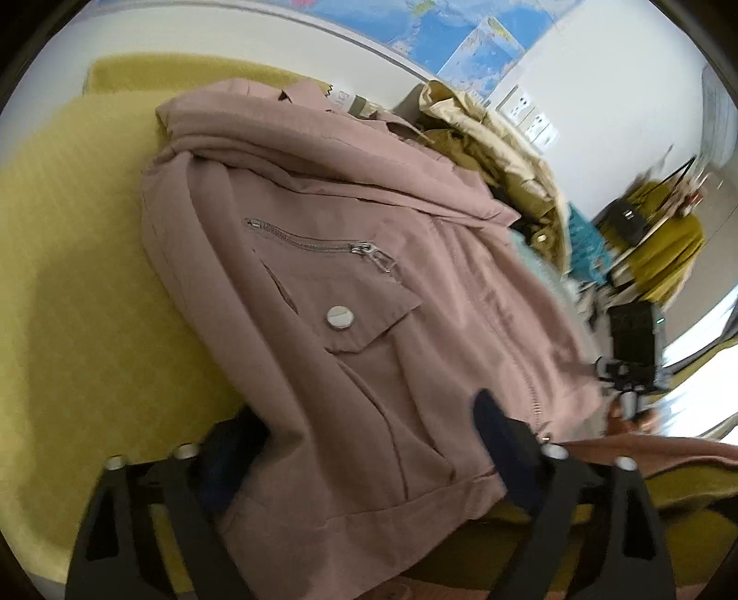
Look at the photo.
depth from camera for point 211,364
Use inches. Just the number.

4.4

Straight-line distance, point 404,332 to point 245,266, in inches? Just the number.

3.7

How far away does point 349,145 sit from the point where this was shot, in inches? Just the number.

8.1

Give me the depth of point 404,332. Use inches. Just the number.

6.5

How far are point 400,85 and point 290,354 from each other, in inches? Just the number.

20.7

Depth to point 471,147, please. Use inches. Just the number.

16.1

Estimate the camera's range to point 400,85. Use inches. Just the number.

15.4

